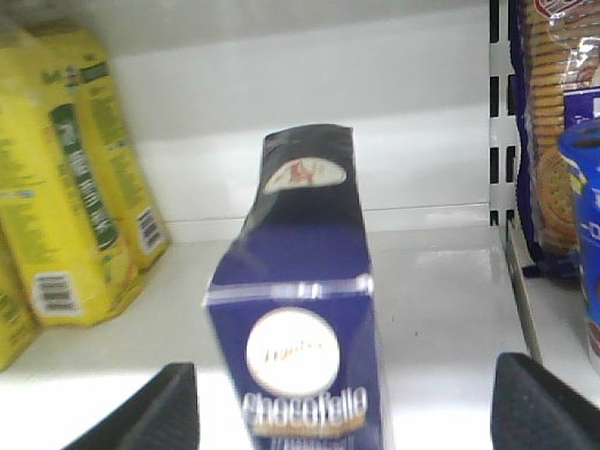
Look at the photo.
Gripper-view vertical move to the navy Chocofello cookie box seen at (288,299)	Up
TCP to the navy Chocofello cookie box seen at (288,299) along tool axis	21 mm
the navy Chocofello cookie box seen at (288,299) lateral position vs fingertips	Left 13 mm
